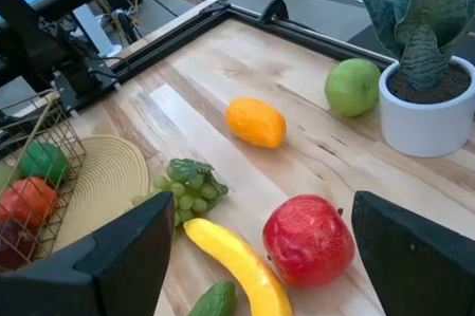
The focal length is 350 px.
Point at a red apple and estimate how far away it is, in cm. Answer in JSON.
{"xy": [308, 241], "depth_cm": 28.2}
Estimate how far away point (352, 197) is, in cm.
37.7
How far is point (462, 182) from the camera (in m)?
0.347
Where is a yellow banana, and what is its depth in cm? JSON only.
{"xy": [214, 239], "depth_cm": 35.8}
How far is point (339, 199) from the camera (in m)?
0.381
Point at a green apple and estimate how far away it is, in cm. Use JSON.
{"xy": [352, 91], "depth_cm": 42.3}
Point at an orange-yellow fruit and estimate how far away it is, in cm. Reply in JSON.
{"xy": [256, 123], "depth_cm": 44.7}
